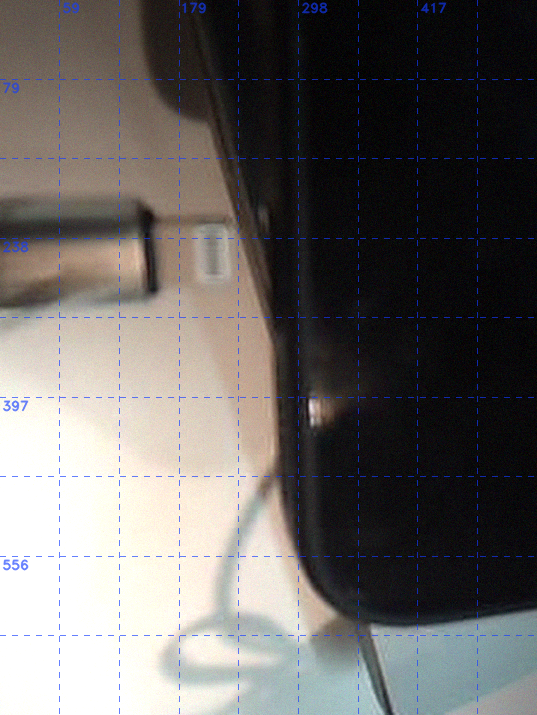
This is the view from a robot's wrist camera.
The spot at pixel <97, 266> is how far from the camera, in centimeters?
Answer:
9.0
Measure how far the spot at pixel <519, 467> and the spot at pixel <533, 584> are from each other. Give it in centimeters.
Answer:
1.4
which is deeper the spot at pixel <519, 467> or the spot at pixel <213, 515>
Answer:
spot at pixel <213, 515>
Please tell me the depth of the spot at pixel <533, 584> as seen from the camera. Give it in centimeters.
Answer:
11.0
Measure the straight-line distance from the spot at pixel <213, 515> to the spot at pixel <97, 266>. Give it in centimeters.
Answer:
14.2
